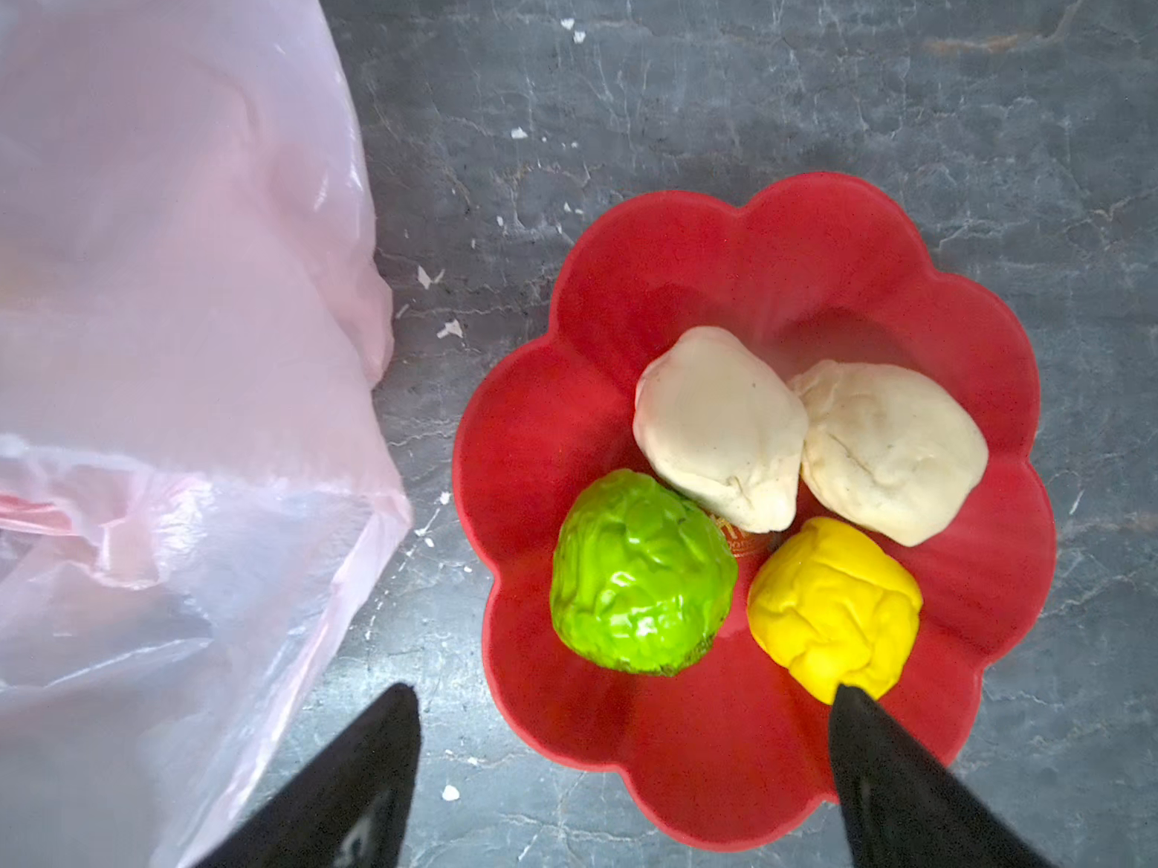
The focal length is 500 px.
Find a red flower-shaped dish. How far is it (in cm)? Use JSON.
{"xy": [757, 253], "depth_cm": 21.5}
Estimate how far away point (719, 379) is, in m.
0.189
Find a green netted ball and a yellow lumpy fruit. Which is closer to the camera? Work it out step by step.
Green netted ball: pixel (642, 575), depth ≈ 17.1 cm
Yellow lumpy fruit: pixel (835, 605), depth ≈ 19.8 cm
Compare the depths: 17.1 < 19.8
Answer: green netted ball
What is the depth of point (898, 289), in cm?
22.2
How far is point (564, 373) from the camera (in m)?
0.202
